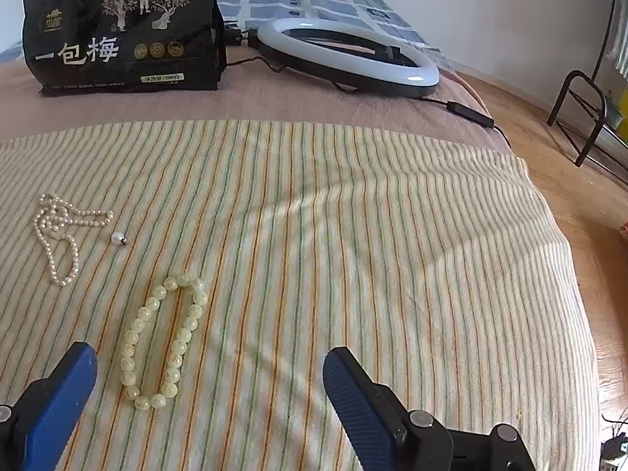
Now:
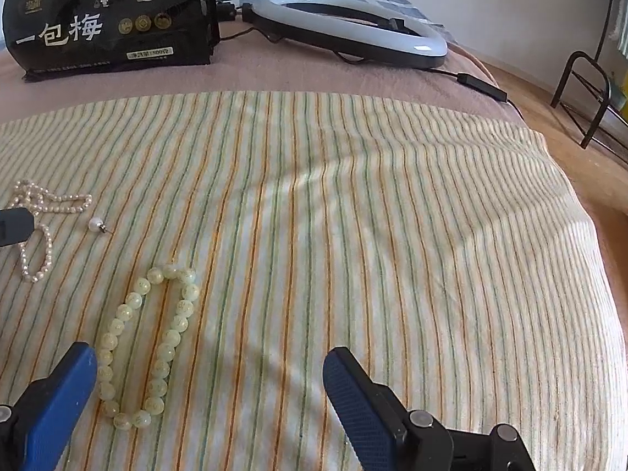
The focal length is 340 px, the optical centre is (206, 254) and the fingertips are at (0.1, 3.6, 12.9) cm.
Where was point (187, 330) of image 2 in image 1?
[197, 329]
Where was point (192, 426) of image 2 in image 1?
[199, 408]
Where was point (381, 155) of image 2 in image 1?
[367, 183]
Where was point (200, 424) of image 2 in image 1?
[206, 406]
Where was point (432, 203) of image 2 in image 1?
[409, 226]
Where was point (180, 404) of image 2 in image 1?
[190, 389]
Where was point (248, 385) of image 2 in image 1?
[246, 375]
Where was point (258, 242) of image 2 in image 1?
[257, 258]
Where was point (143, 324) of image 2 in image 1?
[160, 324]
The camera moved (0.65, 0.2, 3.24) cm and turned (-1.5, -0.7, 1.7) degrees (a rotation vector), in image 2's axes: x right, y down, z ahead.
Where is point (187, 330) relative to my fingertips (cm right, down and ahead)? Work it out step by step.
In image 1: (197, 329)
Lens distortion: small
Without the rotation = (197, 329) rotated by (1.5, 0.7, -1.7) degrees = (203, 320)
Disparity in x = 203 - 187 = 16 px
Pixels from centre = 203 - 206 = -3 px
Depth = (focal length * move right - pixels from centre * move ahead) / disparity = (340 * 0.65 - (-3) * 3.24) / 16 = (221 - (-9.72)) / 16 = 230.72 / 16 = 14.4 cm
Right of the camera = (x - centre x) * depth / focal length = (187 - 206) * 14.4 / 340 = -0.8 cm
Down from the camera = (y - centre y) * depth / focal length = (330 - 254) * 14.4 / 340 = 3.2 cm
Offset = (right, down, depth) - fingertips = (-0.8, 3.2, 14.4) - (0.1, 3.6, 12.9) = (-0.9, -0.4, 1.5) cm
Between the fingers? no
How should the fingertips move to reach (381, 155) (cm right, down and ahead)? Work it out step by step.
In image 1: (367, 183)
Lens distortion: too large to triangulate
Estimated depth ~ 19.0 cm
Right of the camera ~ 11.2 cm
Down from the camera ~ -6.4 cm
Offset = (right, down, depth) - fingertips = (11.2, -6.4, 19.0) - (0.1, 3.6, 12.9) = (11.1, -10.0, 6.1) cm
Between the fingers? no
